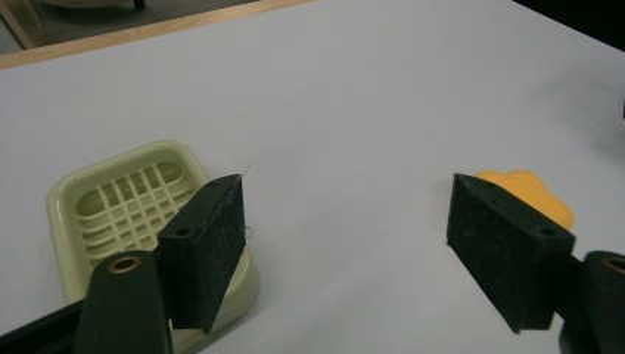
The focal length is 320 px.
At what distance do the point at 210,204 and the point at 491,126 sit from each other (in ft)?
0.96

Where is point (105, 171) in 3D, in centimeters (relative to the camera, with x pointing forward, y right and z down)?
(20.2, -13.2, -0.3)

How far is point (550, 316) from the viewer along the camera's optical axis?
0.07 m

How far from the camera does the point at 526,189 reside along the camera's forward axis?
0.20 metres

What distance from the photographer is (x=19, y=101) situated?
0.28m

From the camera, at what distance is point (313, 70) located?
333 millimetres

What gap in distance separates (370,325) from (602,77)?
0.39 meters

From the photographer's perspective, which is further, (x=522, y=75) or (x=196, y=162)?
(x=522, y=75)

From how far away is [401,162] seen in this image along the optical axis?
10.23 inches

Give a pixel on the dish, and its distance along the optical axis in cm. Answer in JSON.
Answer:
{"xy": [126, 214], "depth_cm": 19.8}

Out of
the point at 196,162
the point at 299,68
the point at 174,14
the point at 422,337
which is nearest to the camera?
the point at 422,337

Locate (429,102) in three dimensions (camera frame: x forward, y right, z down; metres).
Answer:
(0.310, 0.114, -0.073)

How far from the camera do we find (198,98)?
11.61 inches

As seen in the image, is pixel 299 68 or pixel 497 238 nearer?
pixel 497 238

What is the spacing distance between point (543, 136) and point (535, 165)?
0.04 meters

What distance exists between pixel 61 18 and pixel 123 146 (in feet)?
5.66

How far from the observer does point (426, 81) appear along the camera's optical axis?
33.2 centimetres

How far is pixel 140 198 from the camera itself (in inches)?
8.13
